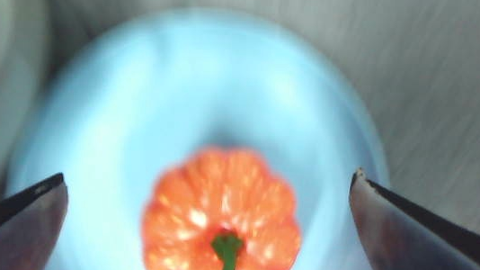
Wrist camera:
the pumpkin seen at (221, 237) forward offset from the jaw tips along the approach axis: 3.1 cm
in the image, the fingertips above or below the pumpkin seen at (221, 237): above
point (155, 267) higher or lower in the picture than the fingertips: lower
